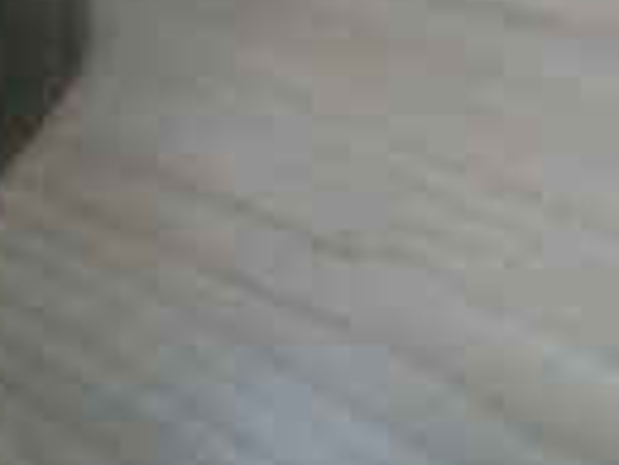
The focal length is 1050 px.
Q1. How far from the spot at pixel (131, 433) is the spot at pixel (256, 385), in centimetres? Reply in plain English.
A1. distance from the spot at pixel (256, 385) to the spot at pixel (131, 433) is roughly 2.2 cm

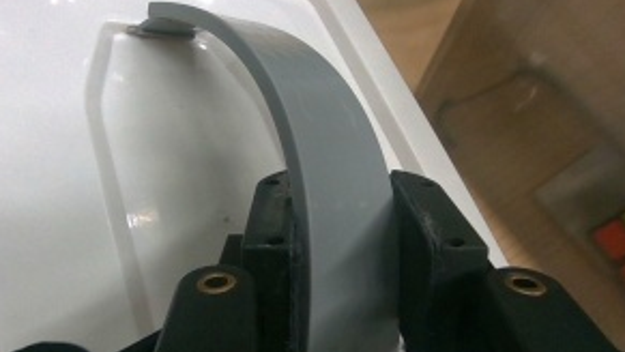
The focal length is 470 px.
Q2. How far from the spot at pixel (411, 5) is the spot at pixel (525, 196), in centimetres? Reply in plain English.
A2. distance from the spot at pixel (525, 196) to the spot at pixel (411, 5) is roughly 13.8 cm

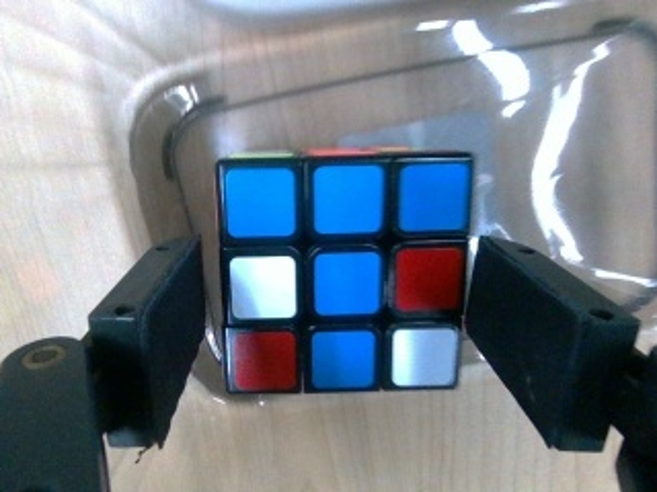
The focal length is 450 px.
Q3. How far from the spot at pixel (343, 281) is the spot at pixel (448, 242), in centimetres? Reply in plain English.
A3. distance from the spot at pixel (448, 242) to the spot at pixel (343, 281) is roughly 2.1 cm

